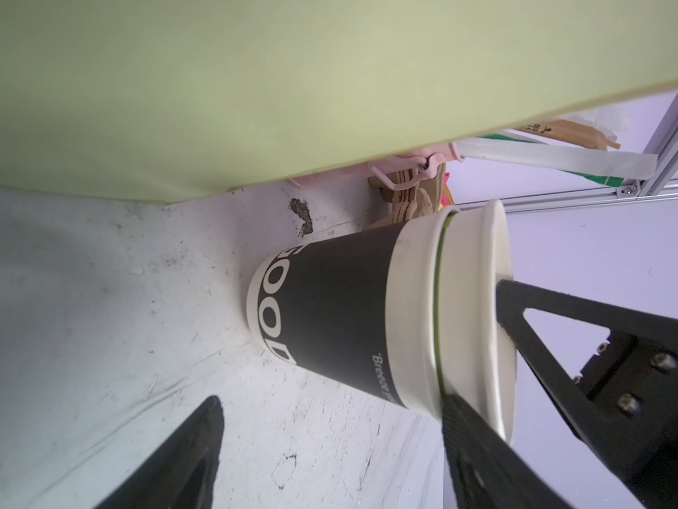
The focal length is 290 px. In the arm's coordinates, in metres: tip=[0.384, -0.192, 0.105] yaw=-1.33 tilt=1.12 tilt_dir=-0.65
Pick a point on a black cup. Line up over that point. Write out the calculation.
Black cup: at (333, 317)
Going straight down, the gripper lands at: (179, 377)
Error right in the image ~ 0.018 m
Error up in the image ~ 0.027 m
Image right, in the arm's axes = (cos(yaw), sin(yaw)) = (cos(-1.33), sin(-1.33)) = (0.238, -0.971)
Image up, in the arm's axes = (-sin(yaw), cos(yaw)) = (0.971, 0.238)
Move = error right * image right + error up * image up = 0.018 * (0.238, -0.971) + 0.027 * (0.971, 0.238) = (0.031, -0.011) m
Goal = tip + move = (0.384, -0.192) + (0.031, -0.011) = (0.415, -0.203) m
Distance to move = sqrt(0.031**2 + (-0.011)**2) = 0.033 m
Already lined up (within 0.02 m)? 0.033 >= 0.02, so no
